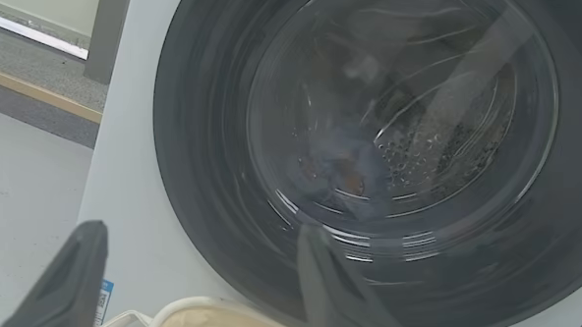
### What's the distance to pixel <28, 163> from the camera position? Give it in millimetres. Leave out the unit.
1100

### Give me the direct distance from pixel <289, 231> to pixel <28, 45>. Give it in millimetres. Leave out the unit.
1260

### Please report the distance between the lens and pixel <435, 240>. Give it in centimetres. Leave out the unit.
57.6

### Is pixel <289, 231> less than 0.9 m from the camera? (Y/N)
Y.

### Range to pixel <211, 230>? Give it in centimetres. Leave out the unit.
54.0

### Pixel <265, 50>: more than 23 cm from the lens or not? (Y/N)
Y.

